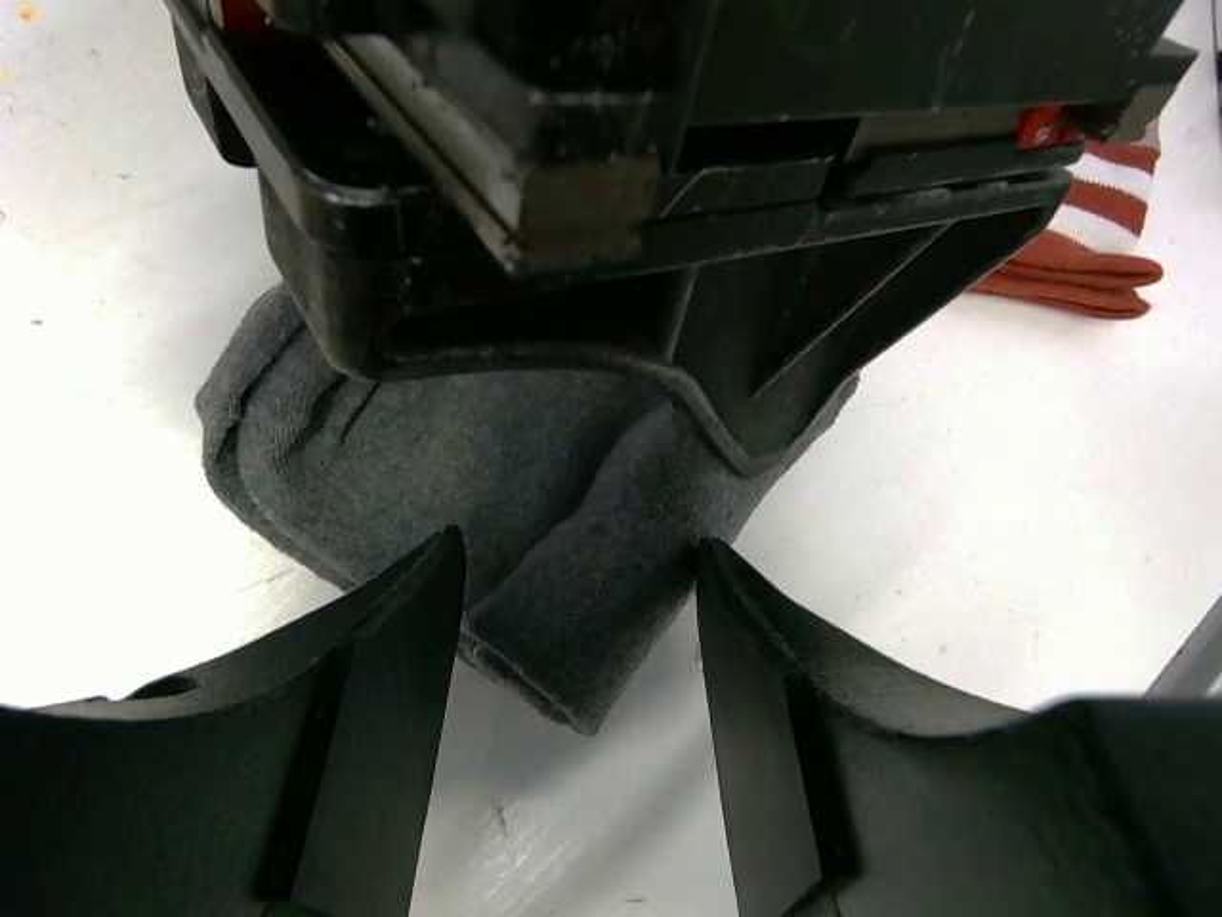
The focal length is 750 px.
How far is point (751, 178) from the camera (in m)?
0.066
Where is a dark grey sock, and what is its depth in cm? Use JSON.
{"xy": [583, 488], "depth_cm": 16.8}
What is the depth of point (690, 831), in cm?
18.1
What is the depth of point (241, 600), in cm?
15.7
